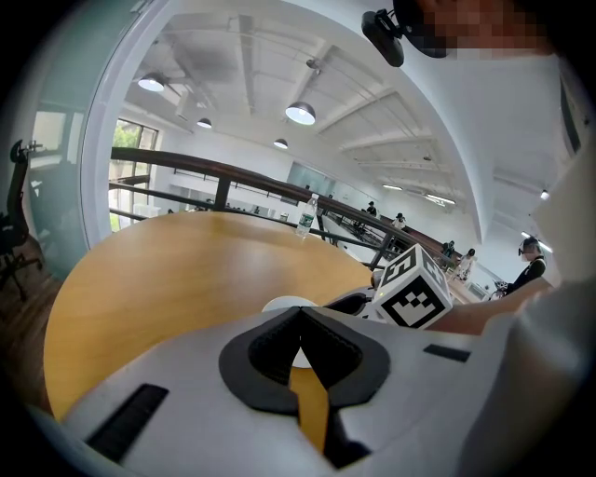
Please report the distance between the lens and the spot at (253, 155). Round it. 524 centimetres
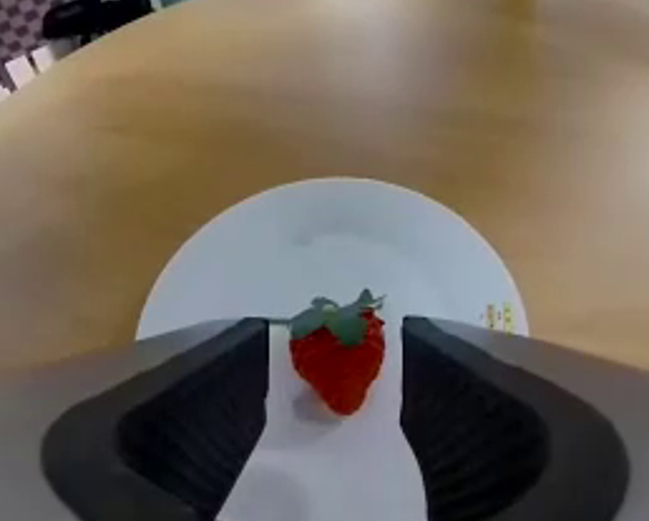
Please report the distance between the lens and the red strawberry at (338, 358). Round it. 11 centimetres
